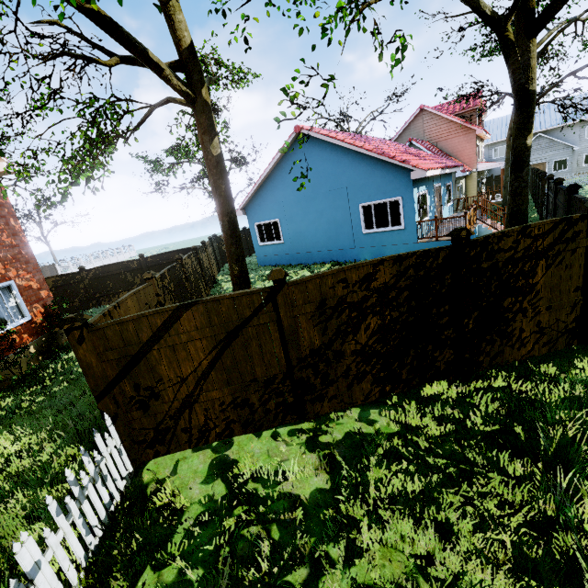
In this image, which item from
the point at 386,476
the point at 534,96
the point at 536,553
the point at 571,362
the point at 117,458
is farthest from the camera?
the point at 534,96

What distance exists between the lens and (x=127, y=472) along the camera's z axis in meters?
4.36

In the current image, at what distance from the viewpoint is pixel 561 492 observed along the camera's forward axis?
2947 mm

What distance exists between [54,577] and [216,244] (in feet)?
68.4

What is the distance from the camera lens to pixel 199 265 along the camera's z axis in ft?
44.9

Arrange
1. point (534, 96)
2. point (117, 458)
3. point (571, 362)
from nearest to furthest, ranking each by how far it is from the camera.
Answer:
point (117, 458), point (571, 362), point (534, 96)

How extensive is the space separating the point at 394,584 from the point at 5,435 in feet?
25.0

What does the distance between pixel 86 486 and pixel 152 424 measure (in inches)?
44.9

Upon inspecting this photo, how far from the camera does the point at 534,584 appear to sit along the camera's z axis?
2.52 m

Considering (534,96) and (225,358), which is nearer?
(225,358)

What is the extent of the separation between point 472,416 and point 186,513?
4.10 m

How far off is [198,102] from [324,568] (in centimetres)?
802

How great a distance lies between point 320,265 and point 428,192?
6.50 meters

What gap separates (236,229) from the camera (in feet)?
23.8

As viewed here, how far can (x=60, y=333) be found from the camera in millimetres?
11398

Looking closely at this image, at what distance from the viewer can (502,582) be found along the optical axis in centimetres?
253

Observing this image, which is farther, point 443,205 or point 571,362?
point 443,205

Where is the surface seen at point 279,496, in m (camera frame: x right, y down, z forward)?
(-0.18, 2.55, 3.70)

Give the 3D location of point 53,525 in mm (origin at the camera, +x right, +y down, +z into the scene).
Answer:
(-3205, 3082, 3922)

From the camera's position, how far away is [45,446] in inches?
198

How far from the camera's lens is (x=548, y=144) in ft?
113

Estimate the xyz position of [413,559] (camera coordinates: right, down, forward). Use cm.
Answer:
(116, 257, 285)

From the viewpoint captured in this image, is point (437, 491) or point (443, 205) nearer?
point (437, 491)
